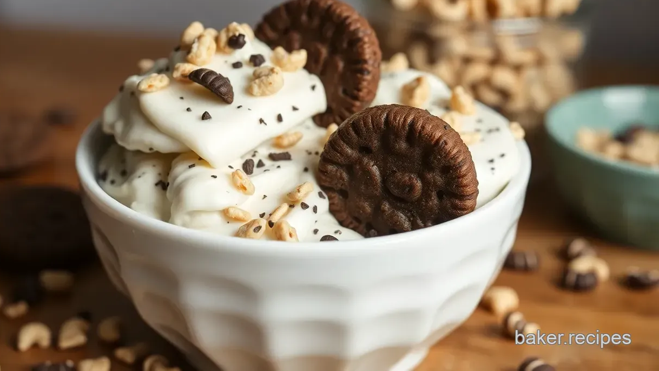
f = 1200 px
Q: Looking at the picture, what's the actual width of the chocolate sandwich cookie seen at (397, 172) (cm)?
A: Approximately 4.5 cm.
Q: Can u tell how long the bowl rim seen at (296, 248) is
Use cm.
A: Approximately 11.7 cm.
Q: Quick one: depth of the chocolate sandwich cookie seen at (397, 172) (cm)?
A: Approximately 34.8 cm.
Q: Please tell me the depth of the cookies and cream dessert seen at (278, 144) as seen from the camera. Use cm.
A: Approximately 36.8 cm.
